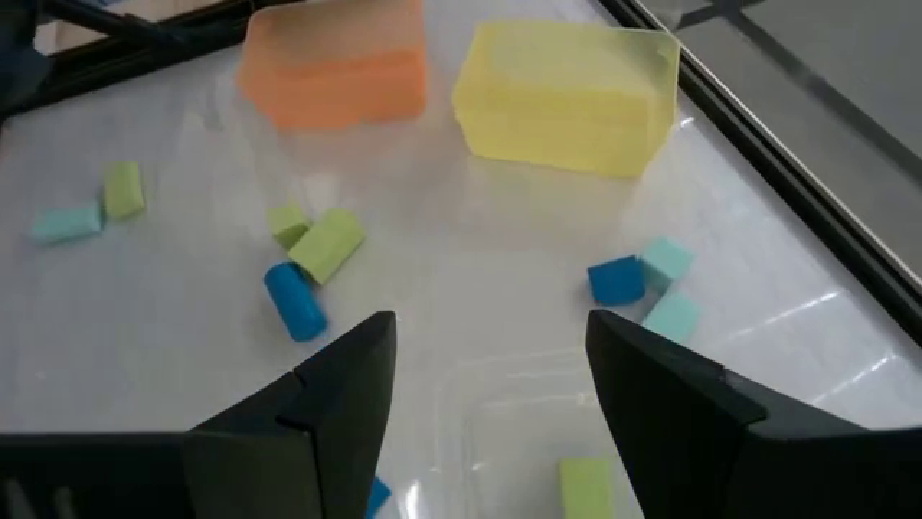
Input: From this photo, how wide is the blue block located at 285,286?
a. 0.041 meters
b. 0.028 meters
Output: b
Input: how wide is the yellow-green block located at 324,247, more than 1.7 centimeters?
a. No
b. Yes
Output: b
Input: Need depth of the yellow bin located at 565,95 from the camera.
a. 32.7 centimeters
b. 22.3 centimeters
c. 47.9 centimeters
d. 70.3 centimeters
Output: c
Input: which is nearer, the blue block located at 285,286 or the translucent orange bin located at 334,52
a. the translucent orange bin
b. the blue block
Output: b
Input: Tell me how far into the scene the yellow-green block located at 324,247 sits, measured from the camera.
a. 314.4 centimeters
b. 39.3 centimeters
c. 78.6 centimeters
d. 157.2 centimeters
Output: b
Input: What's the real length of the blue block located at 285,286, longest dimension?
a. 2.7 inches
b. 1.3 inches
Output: a
